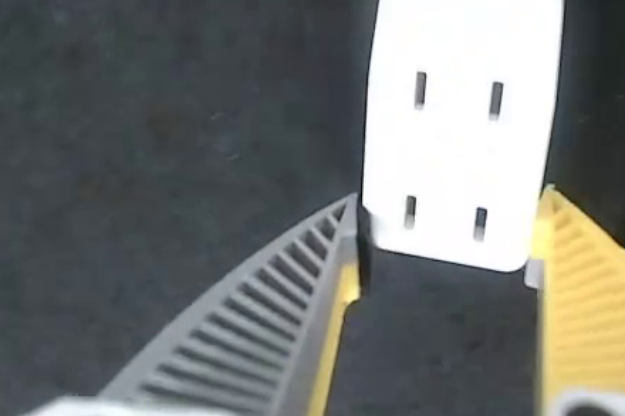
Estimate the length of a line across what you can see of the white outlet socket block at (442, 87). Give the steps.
Real size ≈ 3.0 cm
Opposite edges: (368, 79), (554, 101)
Apparent size = √((554 - 368)² + (101 - 79)²) = 187 px
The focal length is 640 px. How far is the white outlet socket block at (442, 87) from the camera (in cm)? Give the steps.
Depth = focal length · real size / apparent size = 640 · 3.0 / 187 = 10.3 cm
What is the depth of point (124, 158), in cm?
12.8
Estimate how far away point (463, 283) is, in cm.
13.3
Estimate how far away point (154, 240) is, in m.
0.134
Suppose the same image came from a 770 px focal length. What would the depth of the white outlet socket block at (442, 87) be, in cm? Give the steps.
Depth = focal length · real size / apparent size = 770 · 3.0 / 187 = 12.4 cm
